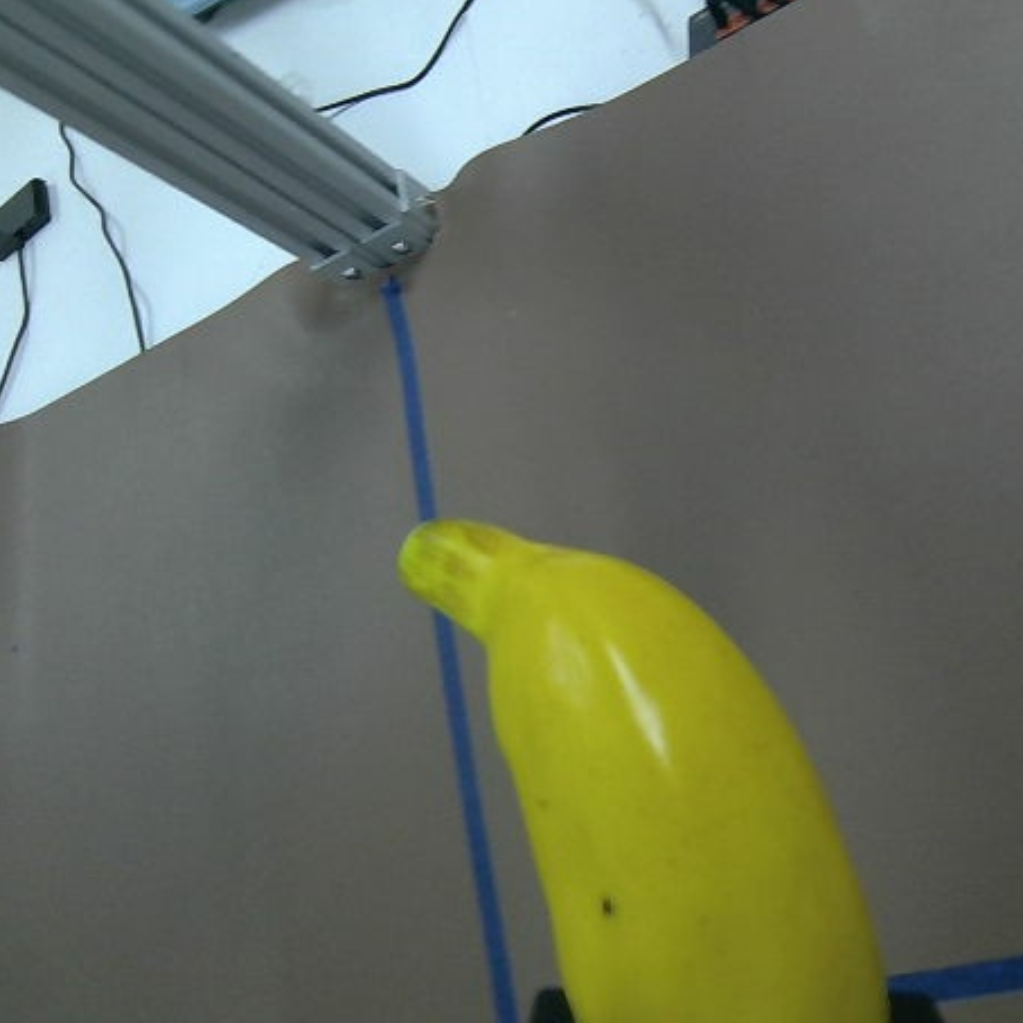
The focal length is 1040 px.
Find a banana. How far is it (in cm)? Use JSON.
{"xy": [699, 882], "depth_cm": 12.2}
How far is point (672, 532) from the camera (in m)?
0.429
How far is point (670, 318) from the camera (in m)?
0.455
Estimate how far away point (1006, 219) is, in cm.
39.6
